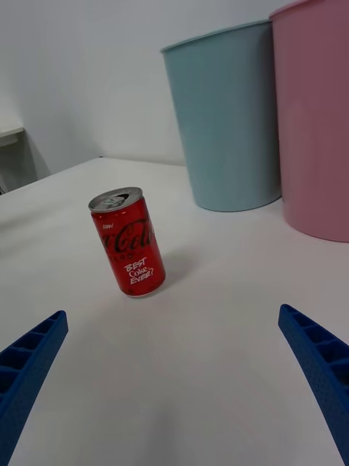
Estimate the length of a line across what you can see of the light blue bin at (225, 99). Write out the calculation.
Physical size ≈ 21.9 cm
Opposite edges: (215, 33), (253, 208)
Apparent size = √((253 - 215)² + (208 - 33)²) = 179 px
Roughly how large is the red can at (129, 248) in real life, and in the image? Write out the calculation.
Physical size ≈ 11.0 cm
Opposite edges: (112, 191), (144, 294)
Apparent size = √((144 - 112)² + (294 - 191)²) = 108 px
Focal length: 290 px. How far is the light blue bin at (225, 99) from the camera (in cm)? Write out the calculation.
Depth = focal length × physical size / apparent size = 290 × 21.9 / 179 = 35.5 cm
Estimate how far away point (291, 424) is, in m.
0.168
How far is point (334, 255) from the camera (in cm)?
28.9
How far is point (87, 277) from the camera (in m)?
0.350
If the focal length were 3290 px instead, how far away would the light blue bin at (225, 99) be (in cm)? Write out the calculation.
Depth = focal length × physical size / apparent size = 3290 × 21.9 / 179 = 402.5 cm
